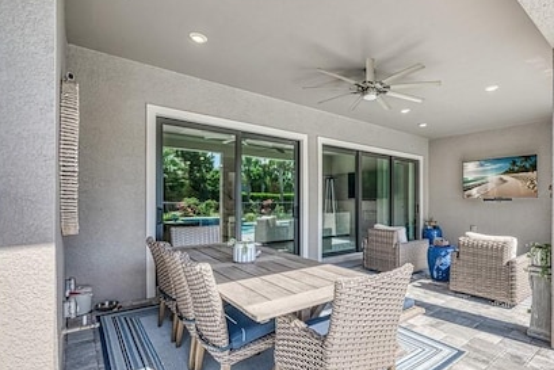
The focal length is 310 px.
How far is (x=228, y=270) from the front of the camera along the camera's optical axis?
8.45 ft

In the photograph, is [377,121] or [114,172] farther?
[377,121]

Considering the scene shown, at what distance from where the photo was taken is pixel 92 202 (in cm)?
397

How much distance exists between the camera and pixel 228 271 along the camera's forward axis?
8.31ft

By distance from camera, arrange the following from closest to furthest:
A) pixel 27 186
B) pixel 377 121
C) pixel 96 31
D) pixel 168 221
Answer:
pixel 27 186 → pixel 96 31 → pixel 168 221 → pixel 377 121

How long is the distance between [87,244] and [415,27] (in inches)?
164

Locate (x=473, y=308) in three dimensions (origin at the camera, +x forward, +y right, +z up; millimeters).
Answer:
(3080, 2306, -1444)

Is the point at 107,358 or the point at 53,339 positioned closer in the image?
the point at 53,339

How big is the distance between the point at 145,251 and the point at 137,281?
1.20ft

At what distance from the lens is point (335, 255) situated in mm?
5986

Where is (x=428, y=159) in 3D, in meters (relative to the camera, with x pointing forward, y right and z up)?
(7.48, 4.07, 0.66)

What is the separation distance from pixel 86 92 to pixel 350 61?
2.99m

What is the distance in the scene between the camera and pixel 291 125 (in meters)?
5.36

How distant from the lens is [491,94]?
4.25 metres

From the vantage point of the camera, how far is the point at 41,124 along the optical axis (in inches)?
53.9

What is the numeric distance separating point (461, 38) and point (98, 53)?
3.96m

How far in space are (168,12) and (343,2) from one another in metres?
1.55

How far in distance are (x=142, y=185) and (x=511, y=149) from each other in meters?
7.01

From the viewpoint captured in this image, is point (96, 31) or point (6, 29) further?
point (96, 31)

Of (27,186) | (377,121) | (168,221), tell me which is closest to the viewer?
(27,186)

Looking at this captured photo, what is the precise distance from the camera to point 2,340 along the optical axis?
1256 mm

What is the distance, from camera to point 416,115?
18.3ft

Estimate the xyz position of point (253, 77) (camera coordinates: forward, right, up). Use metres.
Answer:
(4.37, -0.21, 1.40)
